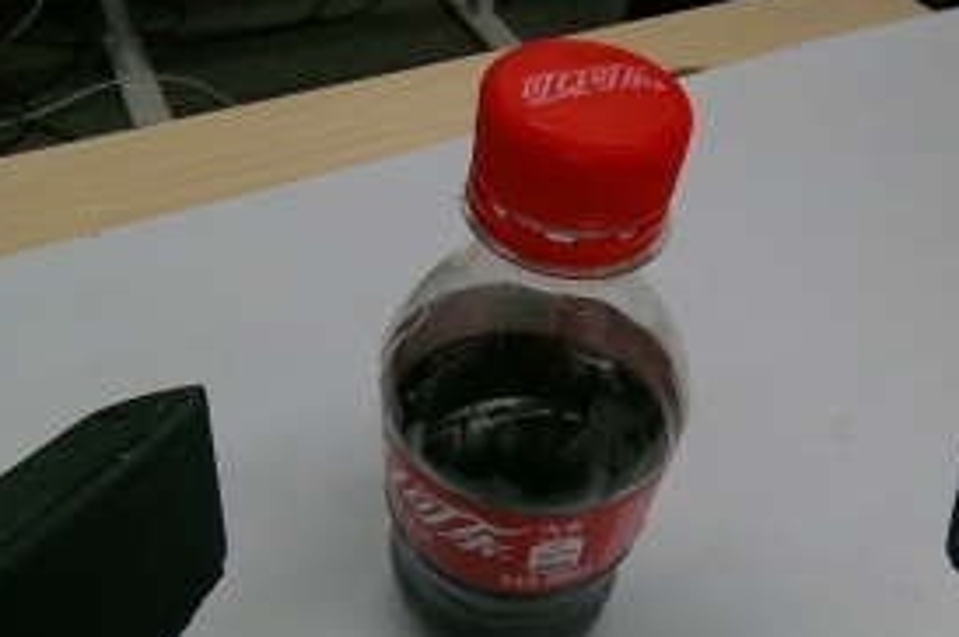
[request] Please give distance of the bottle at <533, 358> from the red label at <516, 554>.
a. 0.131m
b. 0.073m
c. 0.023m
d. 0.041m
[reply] d
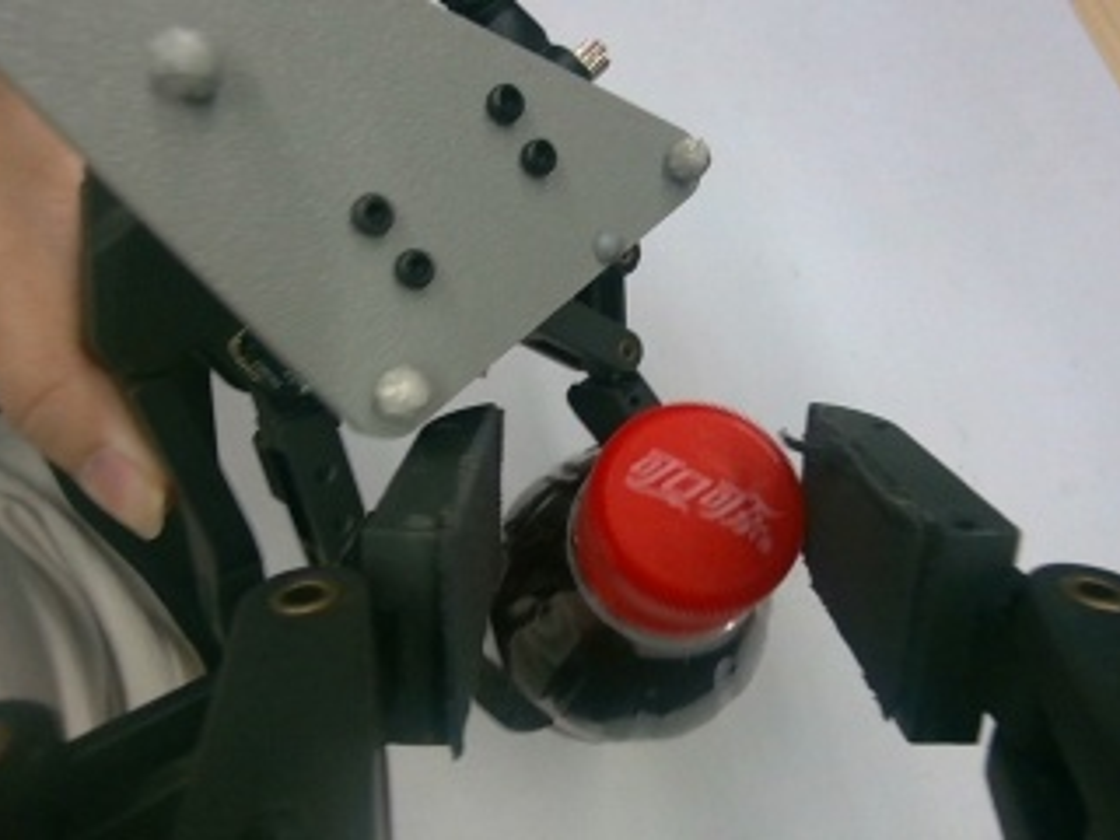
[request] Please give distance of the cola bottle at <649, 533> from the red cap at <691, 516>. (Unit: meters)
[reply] 0.006m.
